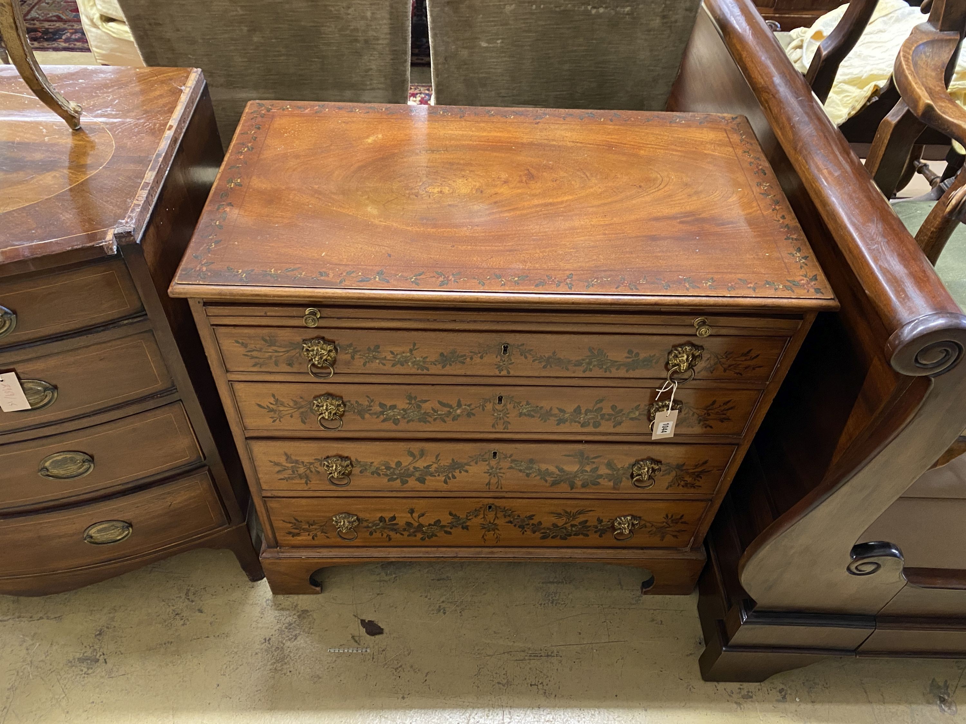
> will need to grip the key tag with string @ column 666, row 415, how wide is it
Give it in meters.
0.03 metres
> Estimate the real-world distance between the key tag with string @ column 666, row 415 and the chest of drawers top @ column 499, row 212. Give it in meters.
0.38 metres
> How long do you think the chest of drawers top @ column 499, row 212 is? Give it in meters.
0.83 metres
> Give an estimate of the overall length of the drawer front @ column 490, row 353. Give it in meters.
0.77 metres
> The key tag with string @ column 666, row 415, length end to end? Give it in meters.
0.09 metres
